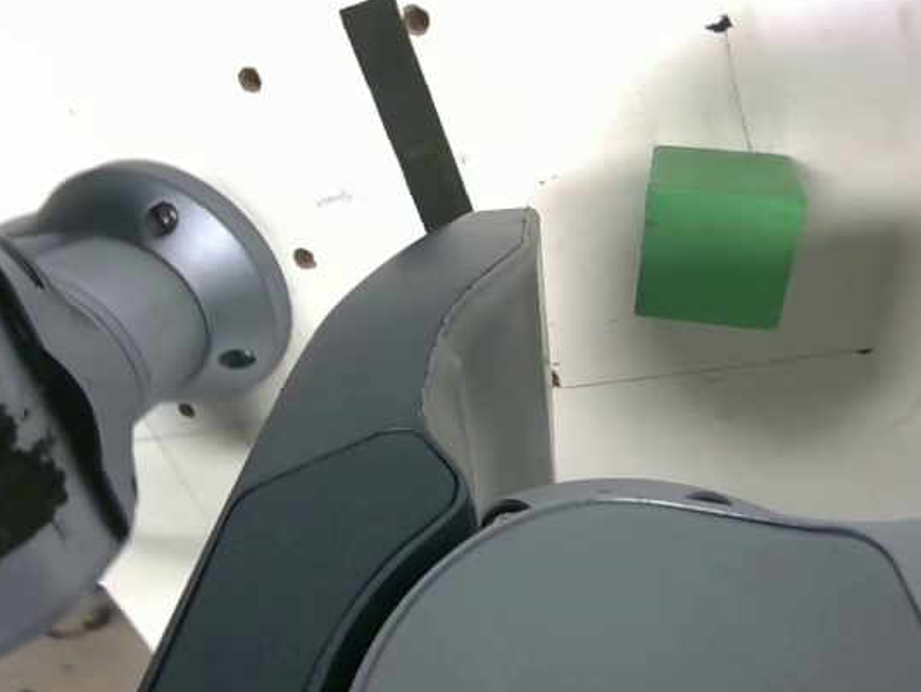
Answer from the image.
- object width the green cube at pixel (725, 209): 3.9 cm
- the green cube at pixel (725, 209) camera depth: 17.4 cm
